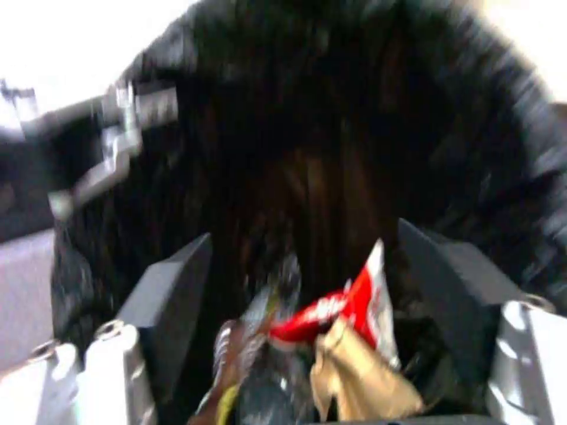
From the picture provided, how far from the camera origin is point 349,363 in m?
0.204

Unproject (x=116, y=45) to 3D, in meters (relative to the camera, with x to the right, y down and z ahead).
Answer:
(-0.248, -0.184, 0.431)

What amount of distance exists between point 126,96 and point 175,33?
0.156ft

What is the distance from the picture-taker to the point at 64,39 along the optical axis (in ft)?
1.319

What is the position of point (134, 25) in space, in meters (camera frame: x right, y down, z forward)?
(-0.226, -0.211, 0.440)

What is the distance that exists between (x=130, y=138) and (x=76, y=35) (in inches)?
12.27

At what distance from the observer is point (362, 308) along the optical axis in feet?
0.746

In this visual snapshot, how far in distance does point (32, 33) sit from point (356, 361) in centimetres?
50.1

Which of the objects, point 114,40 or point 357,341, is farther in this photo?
point 114,40

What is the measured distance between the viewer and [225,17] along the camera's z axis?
20.7cm

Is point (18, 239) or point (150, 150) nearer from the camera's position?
point (150, 150)

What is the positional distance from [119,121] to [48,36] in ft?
1.037

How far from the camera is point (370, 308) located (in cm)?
22.8

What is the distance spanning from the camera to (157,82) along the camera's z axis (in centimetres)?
20.9

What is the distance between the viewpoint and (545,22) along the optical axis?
482 mm

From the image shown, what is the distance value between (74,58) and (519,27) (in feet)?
2.389

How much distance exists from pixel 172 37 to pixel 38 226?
456 millimetres

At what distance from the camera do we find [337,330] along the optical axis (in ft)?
0.697

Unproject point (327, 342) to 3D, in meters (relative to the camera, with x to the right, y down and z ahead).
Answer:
(0.032, 0.072, 0.213)

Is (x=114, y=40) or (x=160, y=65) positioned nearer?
(x=160, y=65)

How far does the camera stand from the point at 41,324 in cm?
52.4
